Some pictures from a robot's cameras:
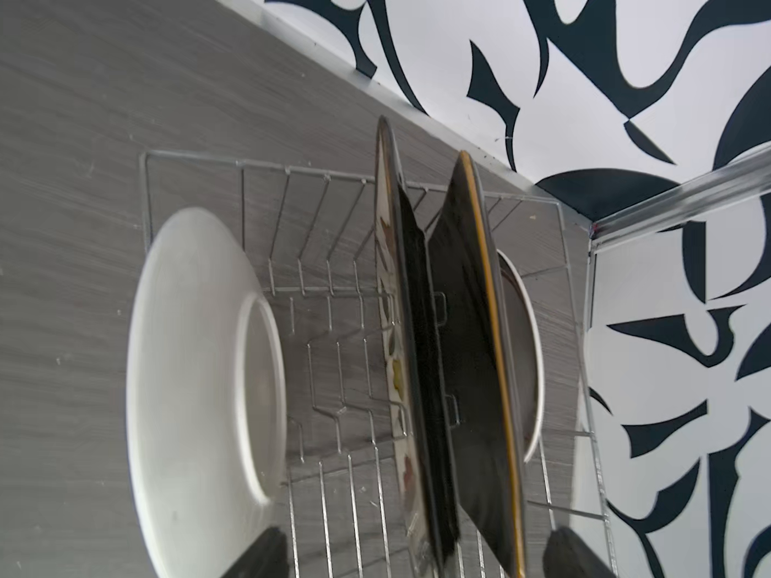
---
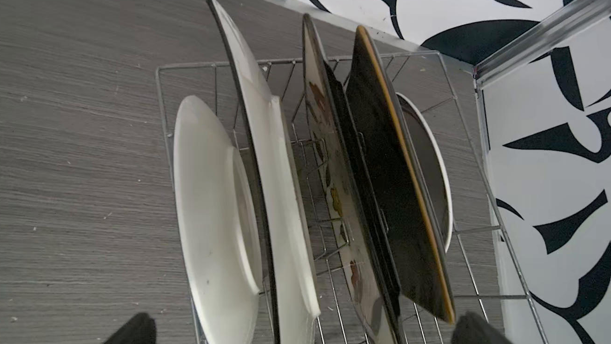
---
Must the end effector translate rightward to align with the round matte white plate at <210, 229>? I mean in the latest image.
No.
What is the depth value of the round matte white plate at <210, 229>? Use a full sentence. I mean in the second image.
The distance between the lens and the round matte white plate at <210, 229> is 0.183 meters.
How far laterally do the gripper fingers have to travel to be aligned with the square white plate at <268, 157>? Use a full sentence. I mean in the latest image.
Measured sideways from the fingers, the position of the square white plate at <268, 157> is 0.019 meters to the left.
